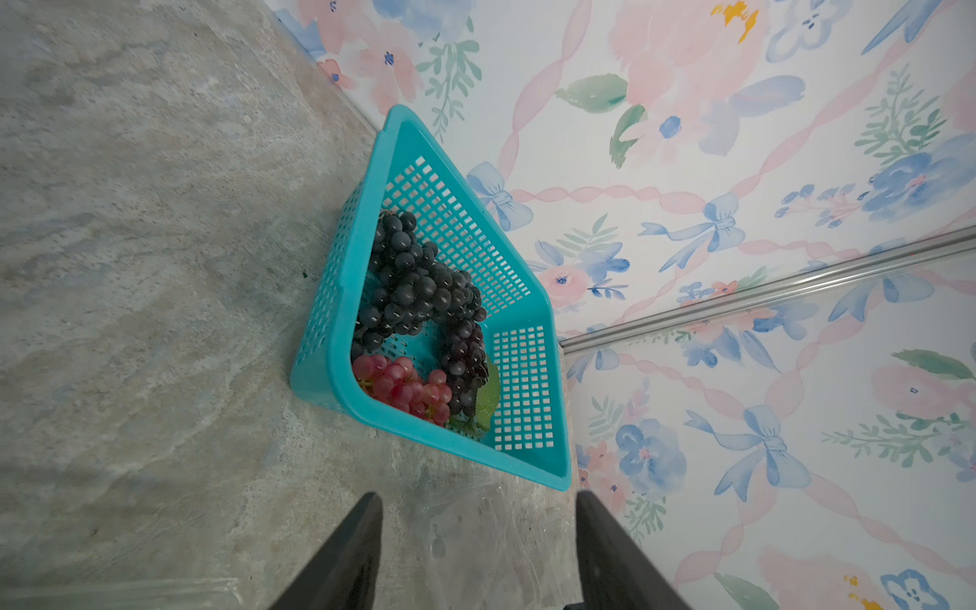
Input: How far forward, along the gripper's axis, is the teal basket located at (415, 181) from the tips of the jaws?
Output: 0.303 metres
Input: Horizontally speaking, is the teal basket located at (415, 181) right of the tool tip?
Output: No
